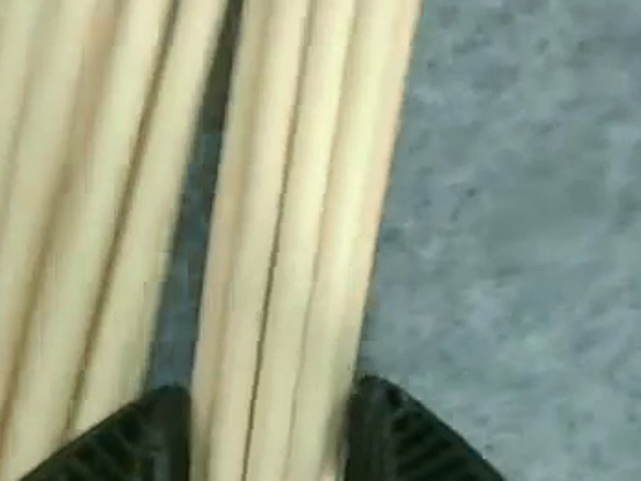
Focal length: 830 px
### What's the range from the camera to point (341, 293)? Give it in inches. Tell me briefly.
4.8in from the camera.

### Work out how far point (477, 266) is from the camera's viewpoint. Give it in inches. Tell me briefly.
That's 4.9in.

### From this vantage point, how far off is point (336, 76)? Give it in inches. Tell me briefly.
4.6in, roughly.

